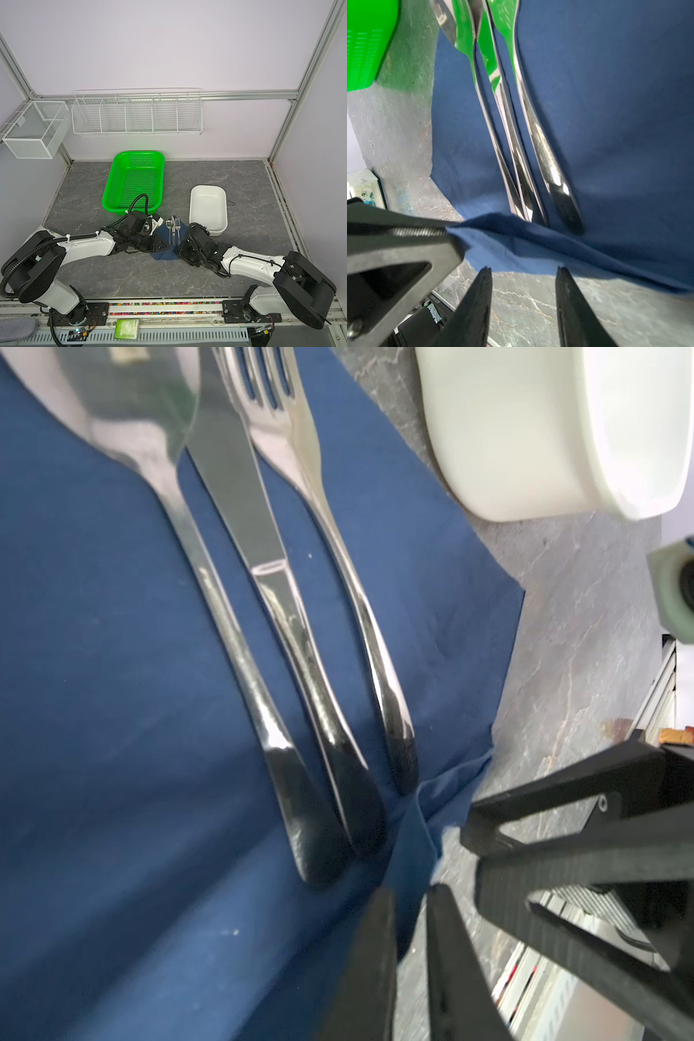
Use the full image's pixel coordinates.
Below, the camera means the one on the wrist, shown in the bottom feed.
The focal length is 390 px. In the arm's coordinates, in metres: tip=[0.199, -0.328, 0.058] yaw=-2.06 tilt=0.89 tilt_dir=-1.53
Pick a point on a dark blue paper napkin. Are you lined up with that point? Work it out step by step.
Dark blue paper napkin: pixel (23, 646)
Where the gripper would land if lowered vertically: (302, 856)
Offset right in the picture ≈ -0.060 m
Offset up in the picture ≈ 0.060 m
Picture right, in the arm's axes = (cos(yaw), sin(yaw)) = (cos(-2.06), sin(-2.06)) = (-0.470, -0.883)
Picture up, in the arm's axes = (-sin(yaw), cos(yaw)) = (0.883, -0.470)
Move = offset right * picture right + offset up * picture up = -0.060 * (-0.470, -0.883) + 0.060 * (0.883, -0.470) = (0.081, 0.025) m
New position = tip + move = (0.199, -0.328) + (0.081, 0.025) = (0.280, -0.303) m
Distance to move = sqrt(0.081^2 + 0.025^2) = 0.085 m
Lined up (within 0.02 m)? 0.085 >= 0.02, so no
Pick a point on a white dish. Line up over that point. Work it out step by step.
White dish: pixel (623, 437)
Where the gripper would land if lowered vertically: (302, 856)
Offset right in the picture ≈ 0.182 m
Offset up in the picture ≈ 0.175 m
Picture right, in the arm's axes = (cos(yaw), sin(yaw)) = (cos(-2.06), sin(-2.06)) = (-0.470, -0.883)
Picture up, in the arm's axes = (-sin(yaw), cos(yaw)) = (0.883, -0.470)
Move = offset right * picture right + offset up * picture up = 0.182 * (-0.470, -0.883) + 0.175 * (0.883, -0.470) = (0.069, -0.243) m
New position = tip + move = (0.199, -0.328) + (0.069, -0.243) = (0.268, -0.571) m
Distance to move = sqrt(0.069^2 + (-0.243)^2) = 0.253 m
Lined up to begin with (within 0.02 m)? 0.253 >= 0.02, so no
